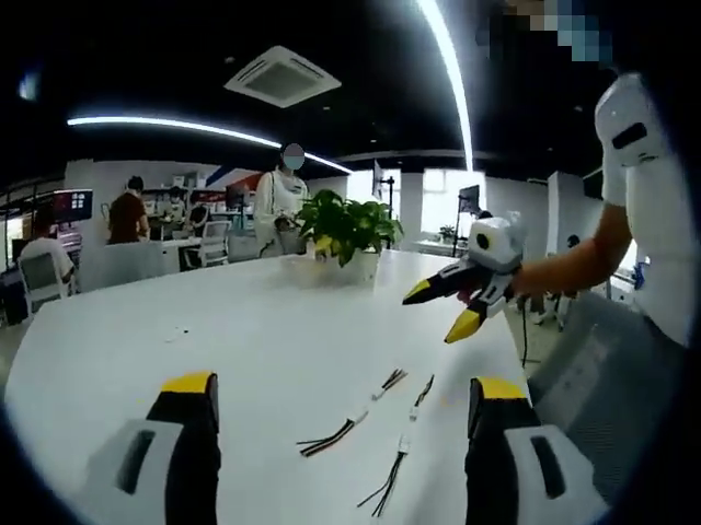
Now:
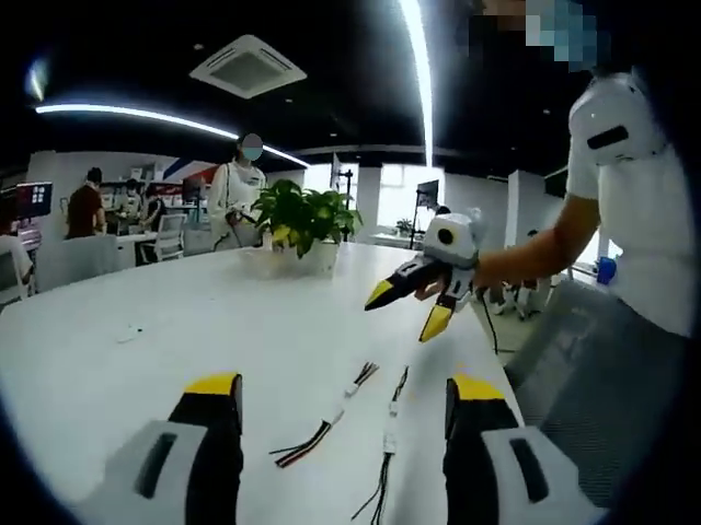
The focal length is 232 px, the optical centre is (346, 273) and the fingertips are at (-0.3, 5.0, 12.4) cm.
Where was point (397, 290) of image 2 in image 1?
[436, 289]
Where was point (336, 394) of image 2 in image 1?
[364, 396]
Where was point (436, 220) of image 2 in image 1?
[475, 225]
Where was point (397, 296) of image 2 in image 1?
[435, 295]
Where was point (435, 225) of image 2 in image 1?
[474, 230]
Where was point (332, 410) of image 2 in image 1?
[357, 410]
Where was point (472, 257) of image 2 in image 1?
[510, 262]
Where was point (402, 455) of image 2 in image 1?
[416, 456]
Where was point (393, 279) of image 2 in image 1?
[433, 279]
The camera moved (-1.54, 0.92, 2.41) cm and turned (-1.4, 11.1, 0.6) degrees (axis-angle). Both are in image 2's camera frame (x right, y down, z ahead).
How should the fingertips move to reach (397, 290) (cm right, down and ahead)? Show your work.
In image 1: (436, 289)
Lens distortion: too large to triangulate
Depth: about 28.4 cm
Right of the camera = (x - centre x) * depth / focal length = (397 - 346) * 28.4 / 232 = 6.2 cm
Down from the camera = (y - centre y) * depth / focal length = (290 - 273) * 28.4 / 232 = 2.1 cm
Offset = (right, down, depth) - fingertips = (6.2, 2.1, 28.4) - (-0.3, 5.0, 12.4) = (6.5, -2.9, 16.0) cm
Would closing now pinch that exact spot? no
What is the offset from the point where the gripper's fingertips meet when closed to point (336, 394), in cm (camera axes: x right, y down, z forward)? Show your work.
In image 1: (364, 396)
Lens distortion: too large to triangulate
Depth: about 24.1 cm
Right of the camera: about -1.2 cm
Down from the camera: about 14.0 cm
Offset = (right, down, depth) - fingertips = (-1.2, 14.0, 24.1) - (-0.3, 5.0, 12.4) = (-0.9, 9.0, 11.7) cm
Would closing now pinch that exact spot? no
